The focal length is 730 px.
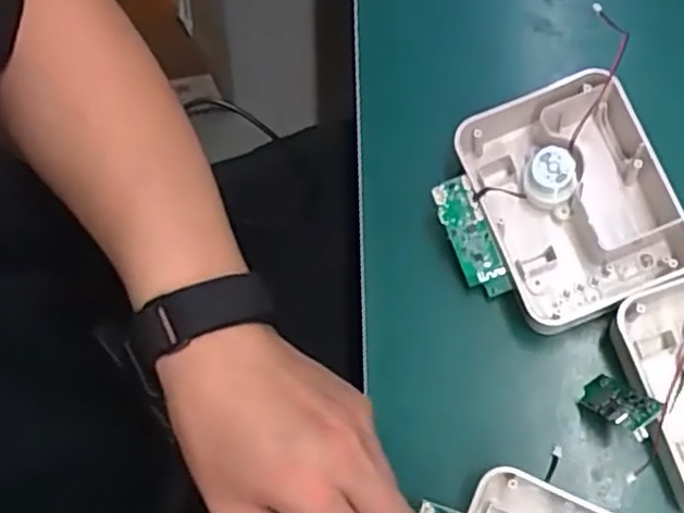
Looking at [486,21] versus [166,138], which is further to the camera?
[486,21]

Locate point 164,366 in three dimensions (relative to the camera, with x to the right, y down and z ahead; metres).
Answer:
(-0.079, 0.051, 0.344)

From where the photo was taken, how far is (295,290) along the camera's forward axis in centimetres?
53.0

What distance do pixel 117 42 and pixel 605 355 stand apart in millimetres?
311

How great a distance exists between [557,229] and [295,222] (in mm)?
204

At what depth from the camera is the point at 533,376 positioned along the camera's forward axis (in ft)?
1.35

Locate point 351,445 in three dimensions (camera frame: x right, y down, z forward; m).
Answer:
(0.004, 0.084, 0.323)

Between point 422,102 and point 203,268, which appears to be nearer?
point 203,268

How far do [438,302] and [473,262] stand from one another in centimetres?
4.4

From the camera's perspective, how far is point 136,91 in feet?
1.28

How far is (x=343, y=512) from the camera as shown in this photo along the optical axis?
0.31 meters

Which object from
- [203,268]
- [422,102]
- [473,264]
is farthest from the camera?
[422,102]

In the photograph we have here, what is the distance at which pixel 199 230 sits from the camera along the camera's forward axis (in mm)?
373

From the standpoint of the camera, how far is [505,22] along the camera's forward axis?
0.48 m

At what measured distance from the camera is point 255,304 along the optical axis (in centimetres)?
35.5

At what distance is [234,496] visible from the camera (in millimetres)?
328

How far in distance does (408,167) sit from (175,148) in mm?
139

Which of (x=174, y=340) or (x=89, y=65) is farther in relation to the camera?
(x=89, y=65)

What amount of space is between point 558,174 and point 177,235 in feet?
0.66

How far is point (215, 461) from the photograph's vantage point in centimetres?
32.6

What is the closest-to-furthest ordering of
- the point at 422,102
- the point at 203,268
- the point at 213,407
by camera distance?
1. the point at 213,407
2. the point at 203,268
3. the point at 422,102

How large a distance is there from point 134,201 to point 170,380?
0.09 metres

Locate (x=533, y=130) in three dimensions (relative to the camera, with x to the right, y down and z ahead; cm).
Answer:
(11.6, -7.6, 44.1)
